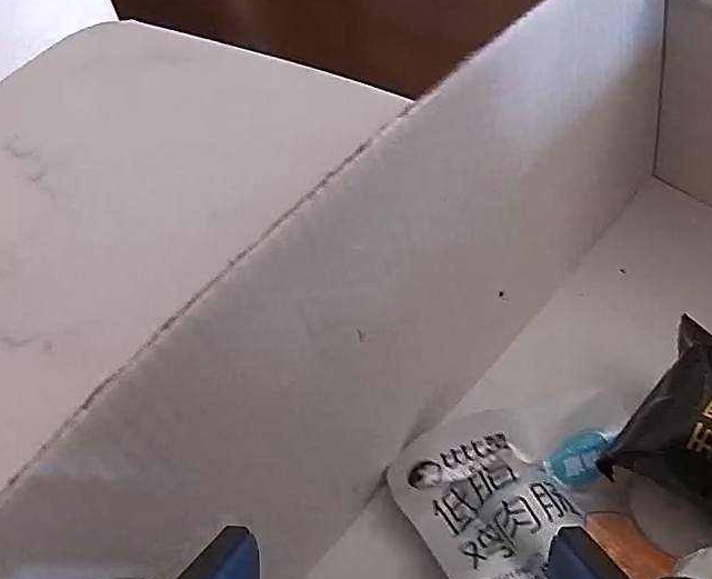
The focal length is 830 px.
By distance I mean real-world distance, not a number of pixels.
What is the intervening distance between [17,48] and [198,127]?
0.883 meters

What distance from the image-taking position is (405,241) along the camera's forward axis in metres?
0.198

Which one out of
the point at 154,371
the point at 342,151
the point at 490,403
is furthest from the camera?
the point at 342,151

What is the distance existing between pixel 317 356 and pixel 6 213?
0.239m

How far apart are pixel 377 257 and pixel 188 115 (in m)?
0.220

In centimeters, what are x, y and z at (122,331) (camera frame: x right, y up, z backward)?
(-8.7, -1.5, -30.4)

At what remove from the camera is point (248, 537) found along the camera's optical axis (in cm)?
13.8

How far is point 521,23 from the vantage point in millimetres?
194

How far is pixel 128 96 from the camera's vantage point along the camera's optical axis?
40.1 centimetres

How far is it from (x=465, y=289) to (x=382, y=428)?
0.146 ft

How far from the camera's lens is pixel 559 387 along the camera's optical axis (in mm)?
252

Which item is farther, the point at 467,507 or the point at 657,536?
the point at 467,507

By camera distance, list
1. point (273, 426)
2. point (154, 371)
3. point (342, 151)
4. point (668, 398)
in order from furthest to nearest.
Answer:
point (342, 151) > point (668, 398) > point (273, 426) > point (154, 371)

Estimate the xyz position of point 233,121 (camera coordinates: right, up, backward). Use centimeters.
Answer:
(-5.5, 7.6, -36.9)

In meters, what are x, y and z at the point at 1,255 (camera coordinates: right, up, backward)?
(-0.157, 0.017, -0.346)

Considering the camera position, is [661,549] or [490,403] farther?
[490,403]

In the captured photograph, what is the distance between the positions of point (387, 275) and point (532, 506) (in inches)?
2.94

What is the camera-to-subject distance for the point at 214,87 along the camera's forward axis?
389 mm

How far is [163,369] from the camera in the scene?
0.154m

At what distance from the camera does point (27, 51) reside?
111.3cm

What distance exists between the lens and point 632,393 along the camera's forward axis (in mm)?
246

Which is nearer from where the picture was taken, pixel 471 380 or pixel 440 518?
pixel 440 518

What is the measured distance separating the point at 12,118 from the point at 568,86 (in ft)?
1.016
